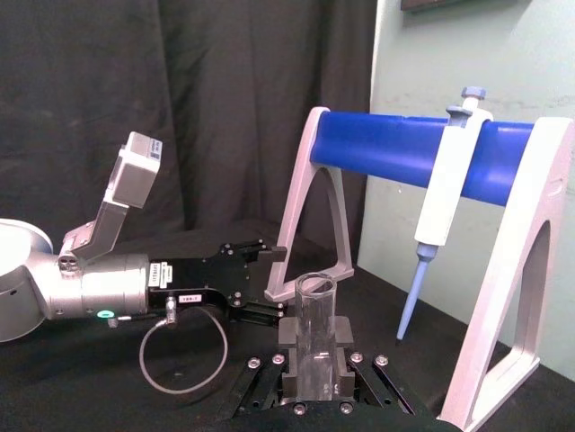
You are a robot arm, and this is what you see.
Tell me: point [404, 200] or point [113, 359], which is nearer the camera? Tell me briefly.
Point [113, 359] is nearer the lens.
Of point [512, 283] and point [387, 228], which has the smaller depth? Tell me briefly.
Point [512, 283] is closer.
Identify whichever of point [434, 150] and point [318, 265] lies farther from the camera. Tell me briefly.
That's point [318, 265].
